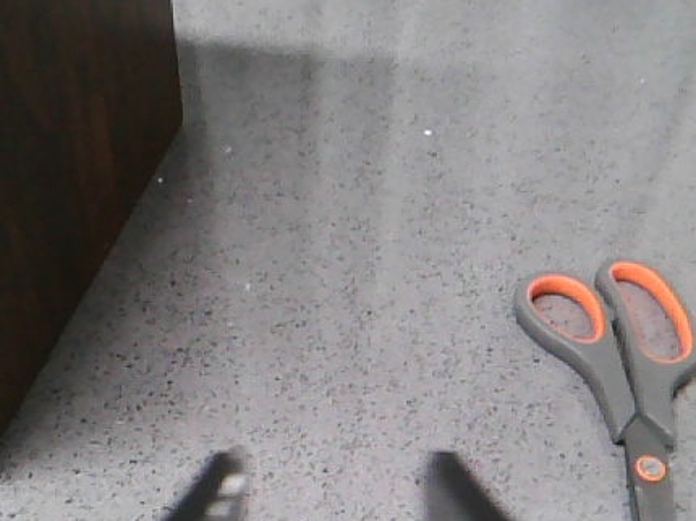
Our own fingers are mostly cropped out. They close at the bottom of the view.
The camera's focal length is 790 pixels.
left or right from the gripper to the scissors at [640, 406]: right
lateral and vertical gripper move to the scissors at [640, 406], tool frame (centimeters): 12.2 right; 8.5 down
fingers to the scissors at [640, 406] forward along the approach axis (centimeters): 18.3
